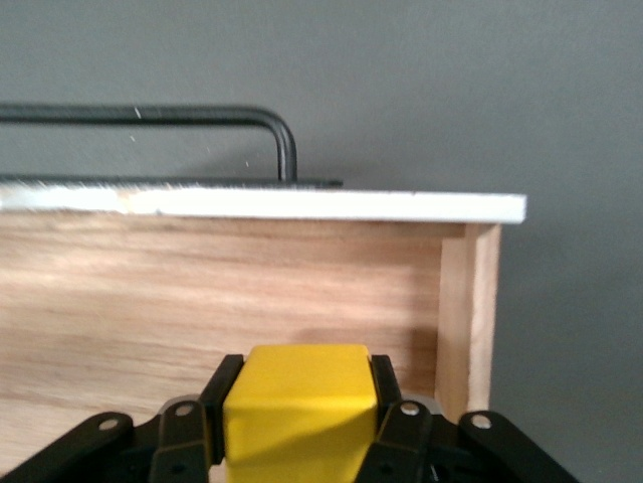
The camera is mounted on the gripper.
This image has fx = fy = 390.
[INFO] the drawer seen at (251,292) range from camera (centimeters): 21.9
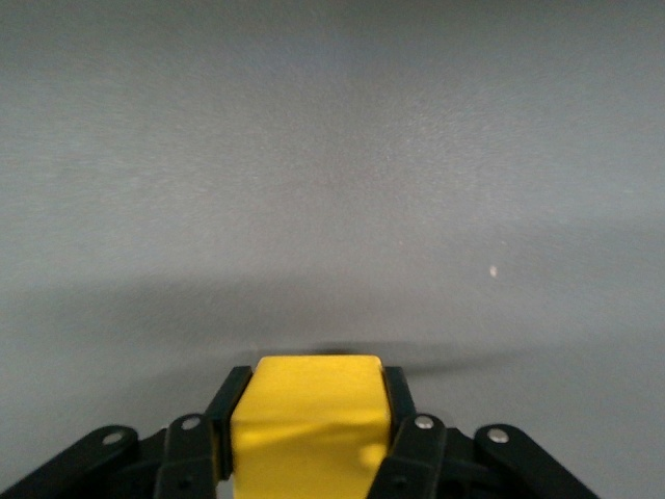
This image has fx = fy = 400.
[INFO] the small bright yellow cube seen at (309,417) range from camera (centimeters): 12.4
